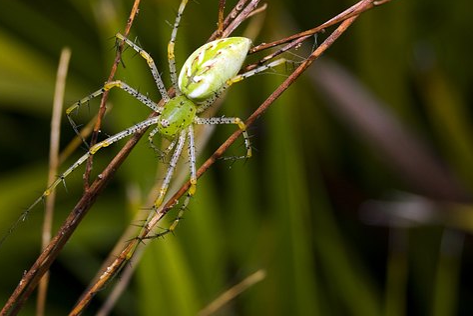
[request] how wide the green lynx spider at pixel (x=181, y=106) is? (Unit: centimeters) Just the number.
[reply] 2.5
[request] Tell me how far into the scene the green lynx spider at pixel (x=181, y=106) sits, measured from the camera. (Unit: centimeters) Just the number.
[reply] 17.8
